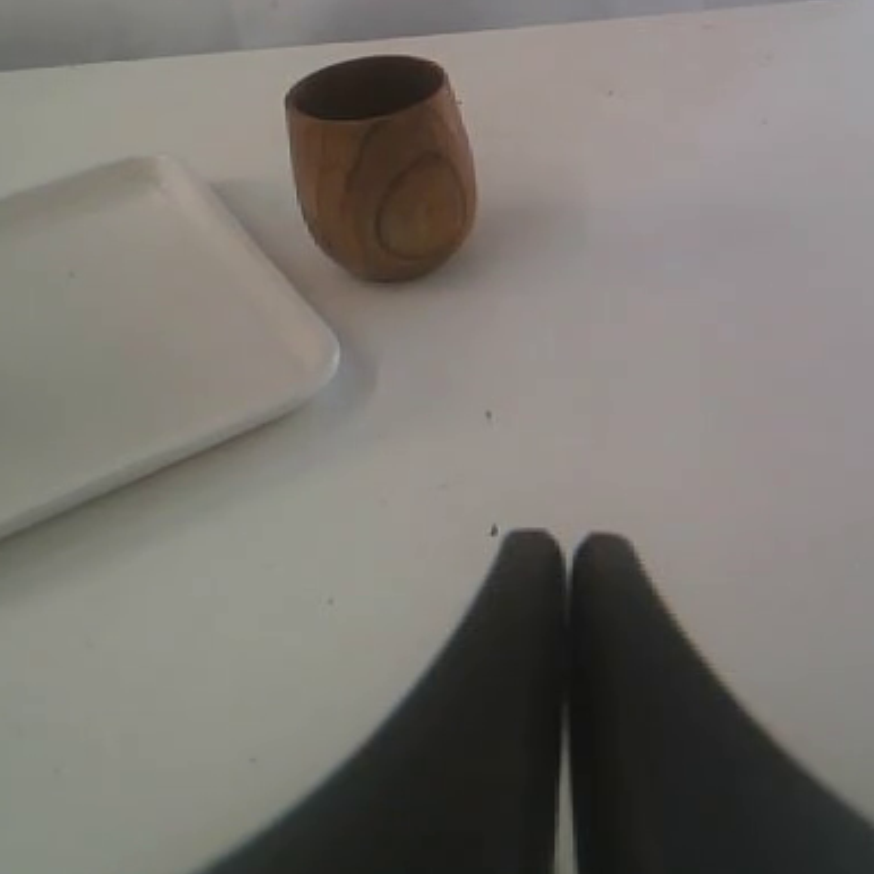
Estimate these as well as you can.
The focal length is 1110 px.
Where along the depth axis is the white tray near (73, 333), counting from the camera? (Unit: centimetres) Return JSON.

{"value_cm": 48.6}

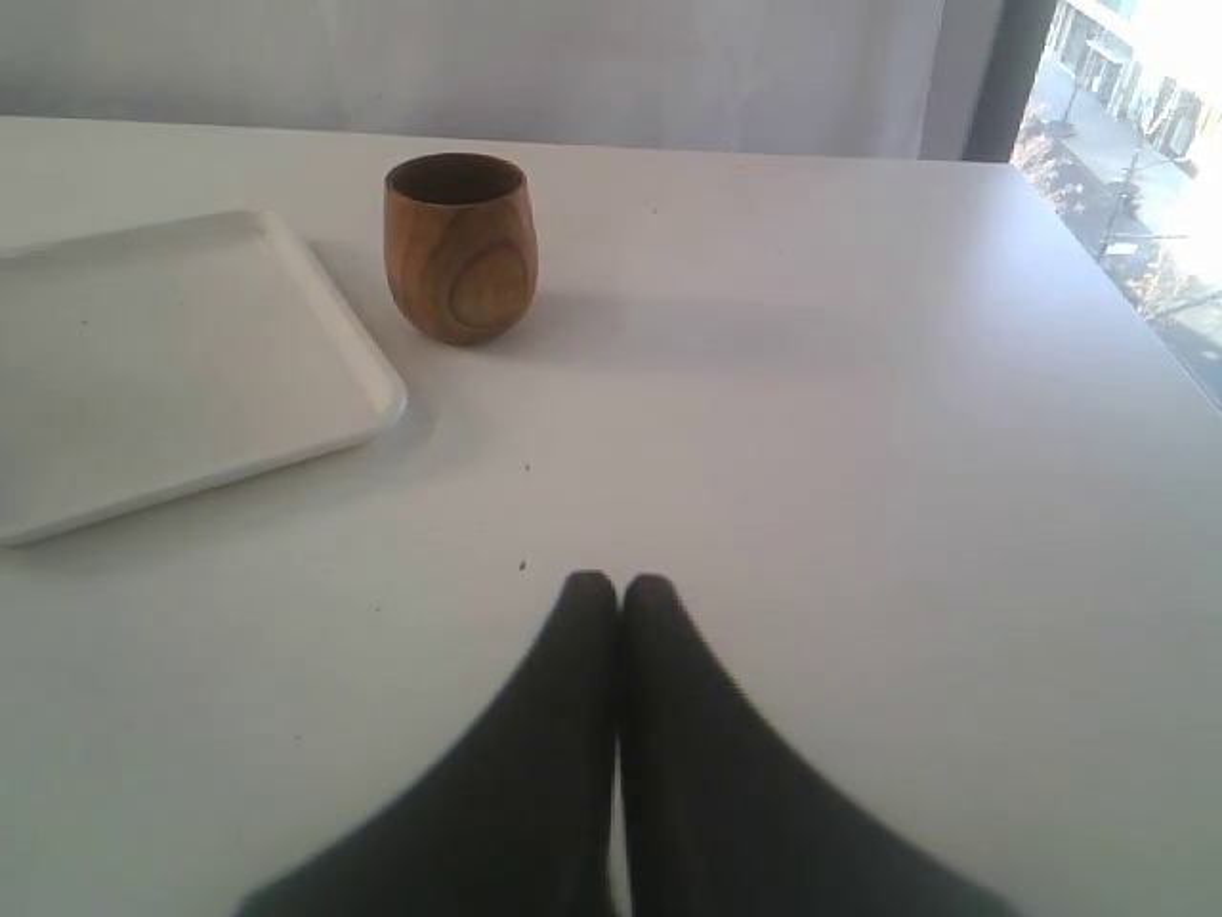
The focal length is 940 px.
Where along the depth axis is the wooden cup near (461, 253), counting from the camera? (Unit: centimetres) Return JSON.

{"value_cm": 46.6}

